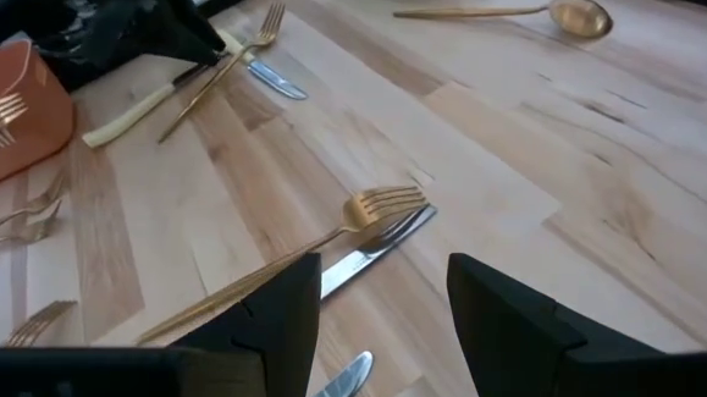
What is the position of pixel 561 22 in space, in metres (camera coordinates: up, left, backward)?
(0.152, -0.179, -0.341)

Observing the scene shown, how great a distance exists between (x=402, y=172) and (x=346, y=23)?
0.811ft

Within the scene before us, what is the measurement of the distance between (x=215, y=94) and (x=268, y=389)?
421 millimetres

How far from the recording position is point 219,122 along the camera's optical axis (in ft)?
1.301

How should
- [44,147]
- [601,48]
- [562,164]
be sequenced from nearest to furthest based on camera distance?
[562,164]
[601,48]
[44,147]

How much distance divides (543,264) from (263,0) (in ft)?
1.702

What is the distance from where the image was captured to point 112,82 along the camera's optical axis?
52.0cm

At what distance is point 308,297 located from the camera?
0.279 feet

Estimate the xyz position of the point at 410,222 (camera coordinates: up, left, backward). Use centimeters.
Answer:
(-1.6, -3.8, -26.3)

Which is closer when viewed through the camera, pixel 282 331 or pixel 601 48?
pixel 282 331

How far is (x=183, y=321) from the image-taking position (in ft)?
0.853

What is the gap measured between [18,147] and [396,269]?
424mm

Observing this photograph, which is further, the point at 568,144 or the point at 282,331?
the point at 568,144

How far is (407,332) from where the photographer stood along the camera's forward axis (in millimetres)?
219

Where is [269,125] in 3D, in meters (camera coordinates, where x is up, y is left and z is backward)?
(0.069, 0.079, -0.372)

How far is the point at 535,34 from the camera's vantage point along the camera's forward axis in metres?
0.355

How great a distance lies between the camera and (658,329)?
0.189 m

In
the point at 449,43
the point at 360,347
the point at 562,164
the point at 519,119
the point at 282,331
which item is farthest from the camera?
the point at 449,43

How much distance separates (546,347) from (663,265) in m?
0.197

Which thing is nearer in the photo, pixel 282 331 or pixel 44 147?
pixel 282 331

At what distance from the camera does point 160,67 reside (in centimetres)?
50.8

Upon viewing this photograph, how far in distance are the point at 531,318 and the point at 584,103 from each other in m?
0.277

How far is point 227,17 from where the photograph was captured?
0.555 m
